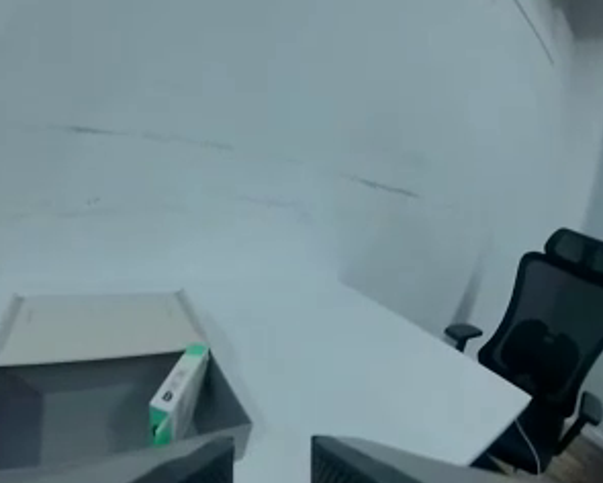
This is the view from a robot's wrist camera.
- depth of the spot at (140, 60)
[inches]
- 19.5 inches
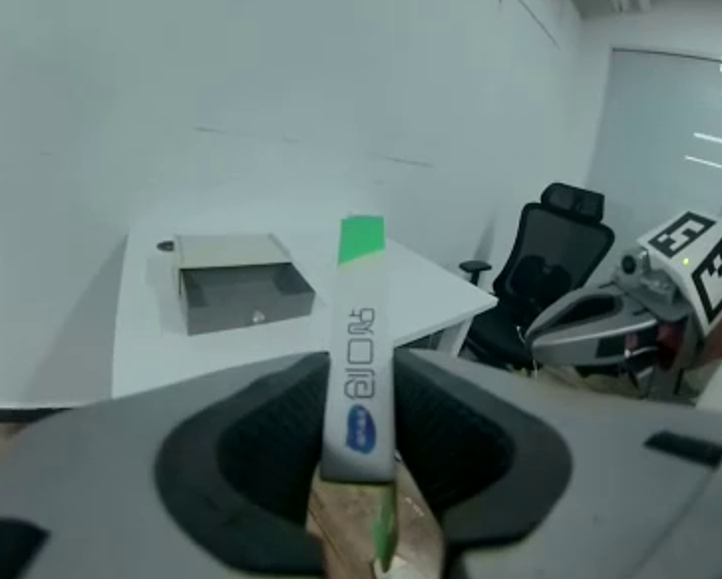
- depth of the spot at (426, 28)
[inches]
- 33.2 inches
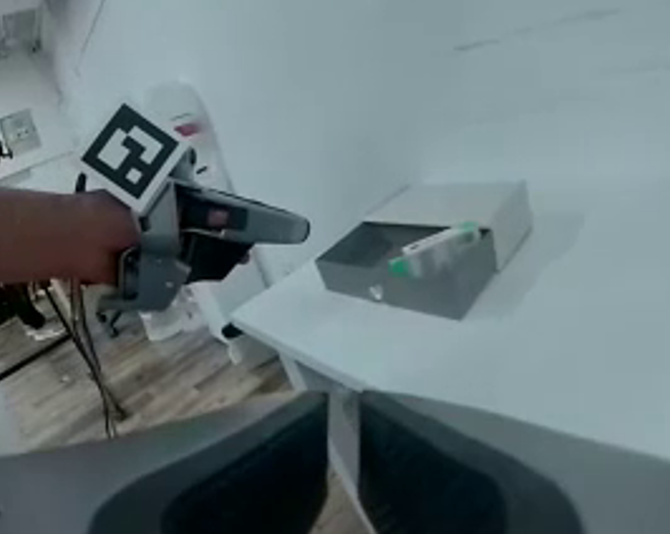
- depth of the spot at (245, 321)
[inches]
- 22.1 inches
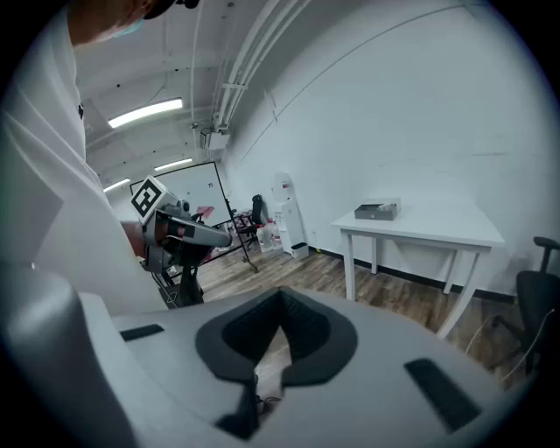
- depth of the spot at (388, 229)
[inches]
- 19.7 inches
